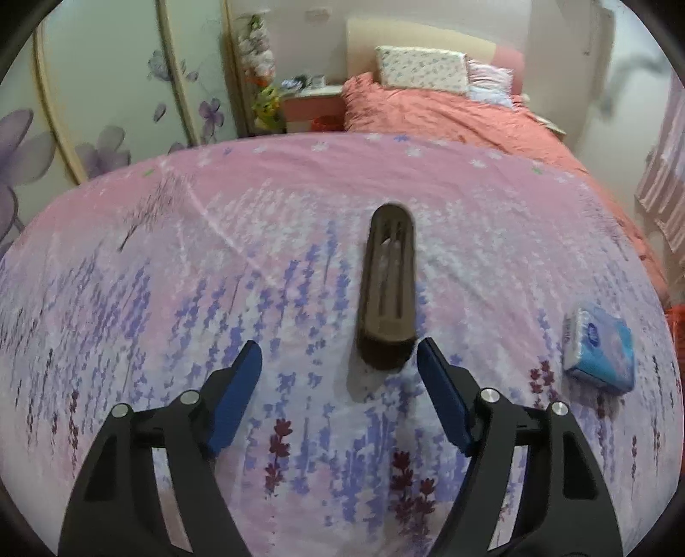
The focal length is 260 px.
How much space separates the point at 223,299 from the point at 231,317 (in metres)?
0.016

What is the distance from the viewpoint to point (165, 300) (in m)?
0.157

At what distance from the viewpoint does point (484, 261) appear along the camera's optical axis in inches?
6.68

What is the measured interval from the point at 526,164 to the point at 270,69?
1.962 metres

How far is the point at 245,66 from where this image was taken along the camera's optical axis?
1.377 meters

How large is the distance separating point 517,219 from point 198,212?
0.298 metres

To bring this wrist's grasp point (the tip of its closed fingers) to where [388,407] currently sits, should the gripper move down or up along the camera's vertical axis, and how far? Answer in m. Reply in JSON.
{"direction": "down", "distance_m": 0.027}

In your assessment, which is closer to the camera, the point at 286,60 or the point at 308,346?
the point at 308,346

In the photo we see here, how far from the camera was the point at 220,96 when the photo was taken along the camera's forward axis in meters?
1.394

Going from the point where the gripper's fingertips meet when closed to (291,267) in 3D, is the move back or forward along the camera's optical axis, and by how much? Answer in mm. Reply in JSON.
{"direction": "forward", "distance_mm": 41}

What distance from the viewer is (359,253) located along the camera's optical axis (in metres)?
0.176

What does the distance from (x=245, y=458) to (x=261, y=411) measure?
2.7cm

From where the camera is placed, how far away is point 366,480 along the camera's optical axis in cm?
9.4

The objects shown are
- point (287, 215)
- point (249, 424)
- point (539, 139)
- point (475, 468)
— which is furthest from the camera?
point (539, 139)

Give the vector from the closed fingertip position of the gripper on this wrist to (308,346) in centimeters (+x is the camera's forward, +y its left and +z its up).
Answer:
(0.7, 1.7, -0.1)

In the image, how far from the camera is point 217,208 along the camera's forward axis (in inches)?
8.55

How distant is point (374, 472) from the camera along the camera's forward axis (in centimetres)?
9.7

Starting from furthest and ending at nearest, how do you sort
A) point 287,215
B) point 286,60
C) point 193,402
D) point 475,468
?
1. point 286,60
2. point 287,215
3. point 193,402
4. point 475,468

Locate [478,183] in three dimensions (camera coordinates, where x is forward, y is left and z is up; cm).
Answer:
(23.3, -14.3, 9.9)

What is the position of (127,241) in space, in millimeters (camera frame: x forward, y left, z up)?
(200, 216, 38)

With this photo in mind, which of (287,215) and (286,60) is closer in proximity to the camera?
(287,215)

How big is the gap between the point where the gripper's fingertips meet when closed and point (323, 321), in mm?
22

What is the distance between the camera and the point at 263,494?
0.293ft

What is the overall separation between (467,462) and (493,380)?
4.7 cm

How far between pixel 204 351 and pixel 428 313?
0.134 metres

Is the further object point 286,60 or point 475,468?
point 286,60

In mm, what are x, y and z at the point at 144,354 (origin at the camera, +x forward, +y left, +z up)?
(131, 128, -49)
